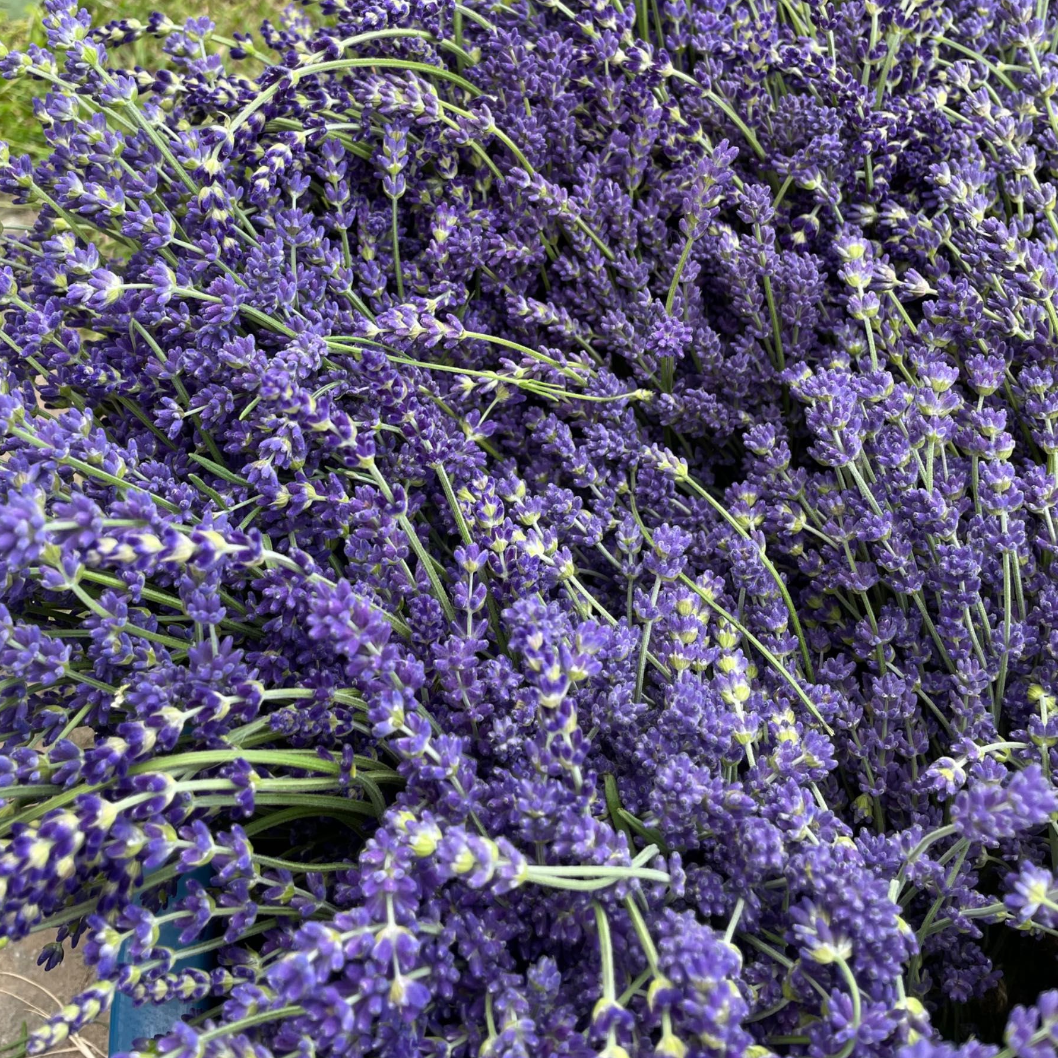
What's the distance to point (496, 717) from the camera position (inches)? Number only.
30.3
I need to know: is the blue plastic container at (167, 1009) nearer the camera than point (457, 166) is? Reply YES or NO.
YES
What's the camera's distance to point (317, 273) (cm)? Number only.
90.0
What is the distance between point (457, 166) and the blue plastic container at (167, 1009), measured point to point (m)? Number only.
0.453
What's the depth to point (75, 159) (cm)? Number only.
88.3
